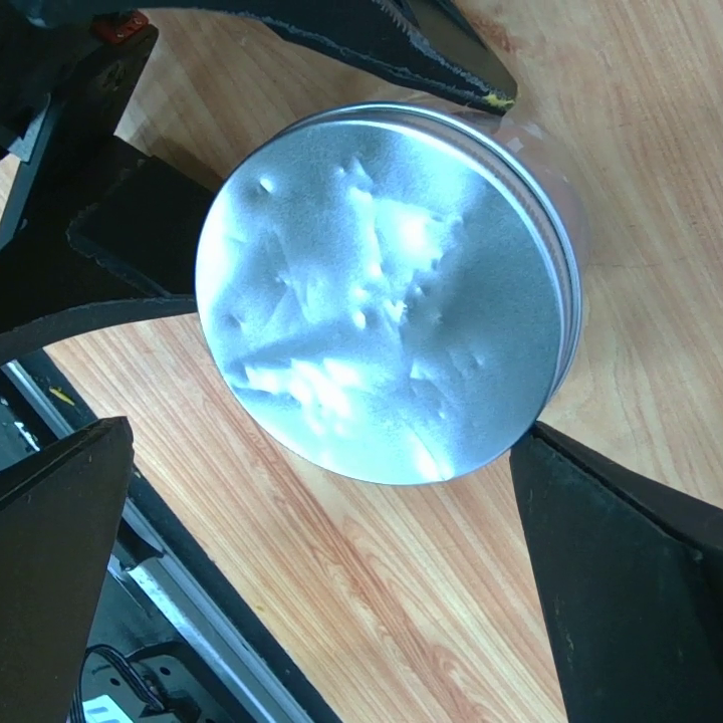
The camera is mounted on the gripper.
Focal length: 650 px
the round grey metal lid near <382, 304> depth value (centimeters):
13
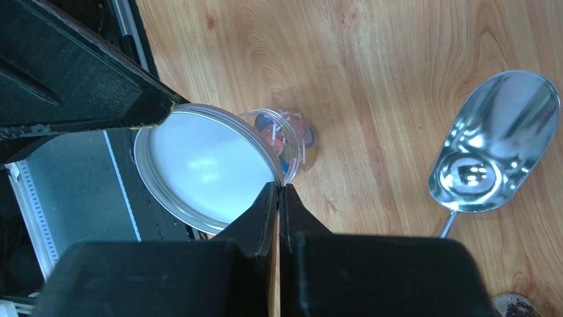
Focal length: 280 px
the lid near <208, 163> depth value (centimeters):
16
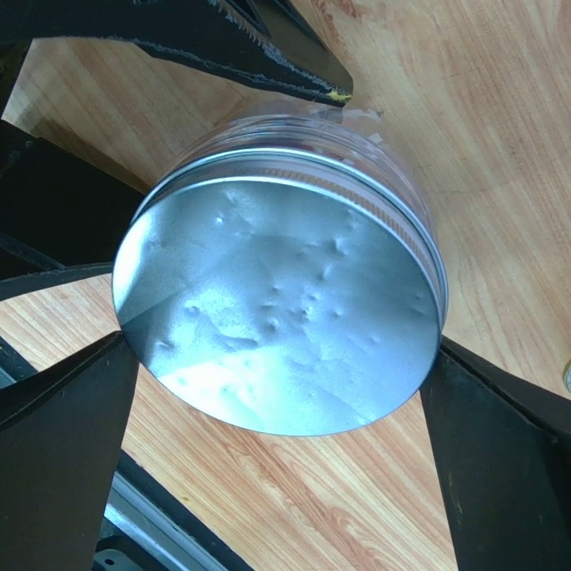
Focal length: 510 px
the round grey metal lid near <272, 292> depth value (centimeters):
12
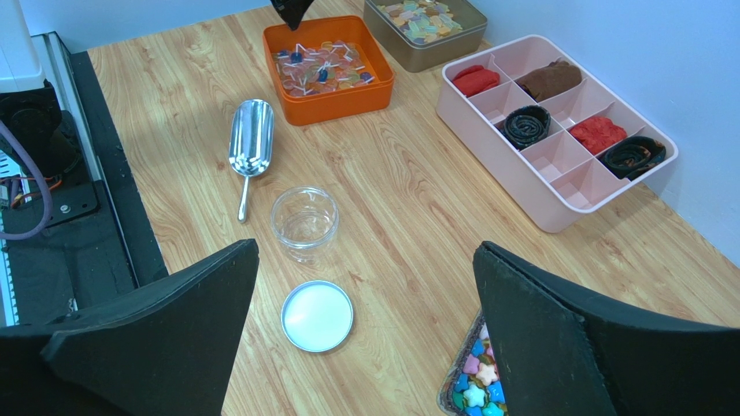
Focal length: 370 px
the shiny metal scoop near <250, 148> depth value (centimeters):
52
